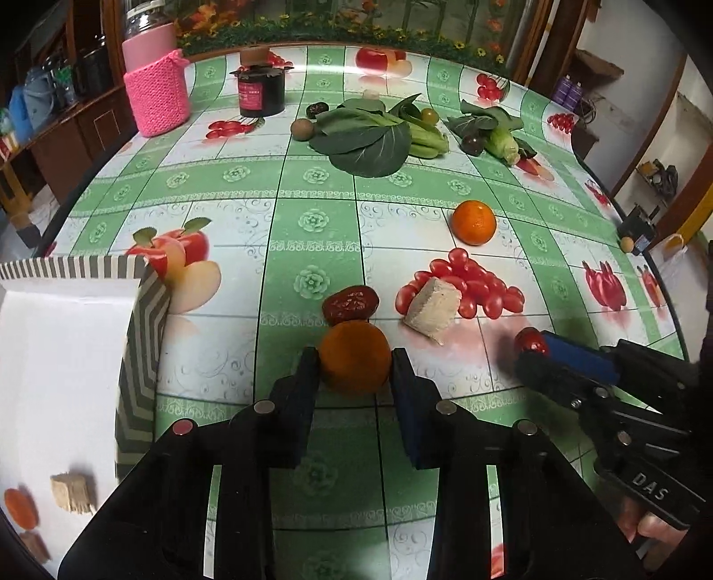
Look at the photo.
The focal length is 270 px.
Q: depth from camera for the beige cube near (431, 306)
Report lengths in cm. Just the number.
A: 12.8
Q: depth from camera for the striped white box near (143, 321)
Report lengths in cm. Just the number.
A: 9.9
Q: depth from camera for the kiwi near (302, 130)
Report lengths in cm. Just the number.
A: 22.4
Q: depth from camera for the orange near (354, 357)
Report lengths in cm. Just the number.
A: 10.6
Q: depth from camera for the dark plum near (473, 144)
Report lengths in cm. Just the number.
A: 26.0
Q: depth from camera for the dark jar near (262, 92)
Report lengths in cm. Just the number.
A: 23.6
